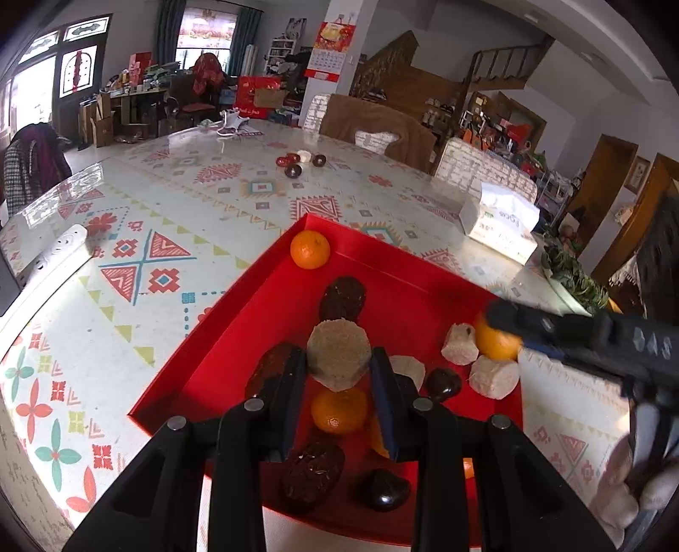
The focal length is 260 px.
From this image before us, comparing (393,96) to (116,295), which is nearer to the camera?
(116,295)

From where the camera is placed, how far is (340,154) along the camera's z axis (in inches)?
21.88

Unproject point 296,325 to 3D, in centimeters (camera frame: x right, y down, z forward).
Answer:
(-3.3, 3.0, 19.7)

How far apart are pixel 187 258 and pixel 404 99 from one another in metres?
3.996

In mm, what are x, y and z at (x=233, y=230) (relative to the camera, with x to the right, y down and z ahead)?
(-115, -61, 265)

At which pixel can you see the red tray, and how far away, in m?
(238, 323), 0.184 m

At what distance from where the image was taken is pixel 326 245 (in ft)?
0.769

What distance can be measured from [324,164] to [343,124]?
1.579 feet

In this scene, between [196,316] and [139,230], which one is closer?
[196,316]

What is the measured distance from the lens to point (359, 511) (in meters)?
0.110

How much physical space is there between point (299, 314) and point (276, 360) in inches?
2.51

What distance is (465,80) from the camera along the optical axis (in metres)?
2.474

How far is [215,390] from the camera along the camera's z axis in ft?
0.472

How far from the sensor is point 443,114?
2757 mm

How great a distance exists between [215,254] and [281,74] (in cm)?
290.3

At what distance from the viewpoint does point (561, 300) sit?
1.200 feet

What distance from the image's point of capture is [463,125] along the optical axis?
2.117 meters

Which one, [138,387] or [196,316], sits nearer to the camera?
[138,387]
